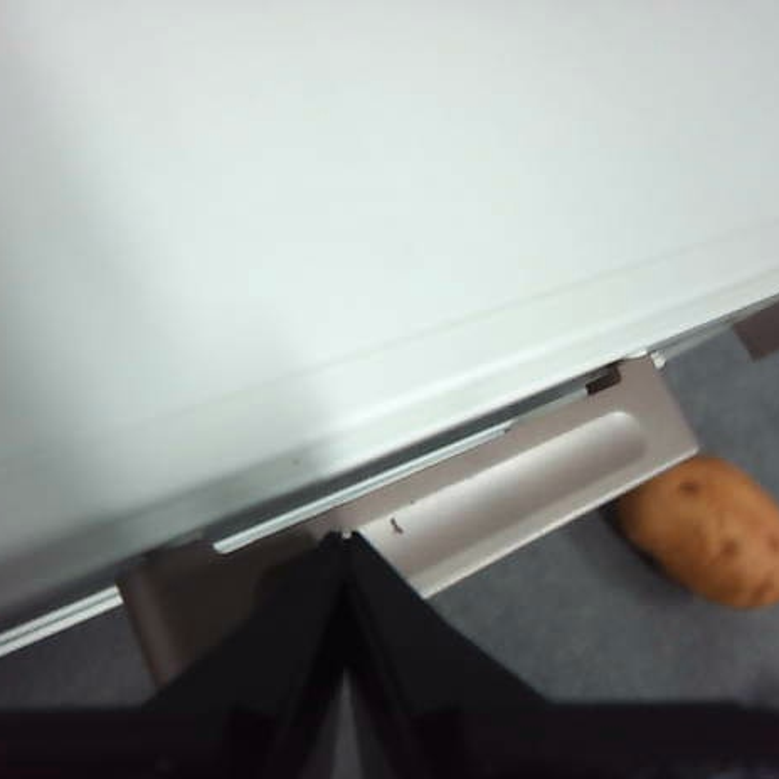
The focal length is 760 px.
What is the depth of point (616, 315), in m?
0.167
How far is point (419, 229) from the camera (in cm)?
15.3
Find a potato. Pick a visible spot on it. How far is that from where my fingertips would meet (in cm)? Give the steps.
Where the fingertips would meet: pixel (348, 588), depth ≈ 12.3 cm
Potato: pixel (720, 537), depth ≈ 36.2 cm
Ahead = object depth - fingertip depth = 36.2 - 12.3 = 23.9 cm
Right of the fingertips ≈ 17.7 cm
Down from the fingertips ≈ 3.3 cm
Straight-line distance = √(ahead² + right² + down²) = √(23.9² + 17.7² + 3.3²) = 29.9 cm
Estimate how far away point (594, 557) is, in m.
0.394
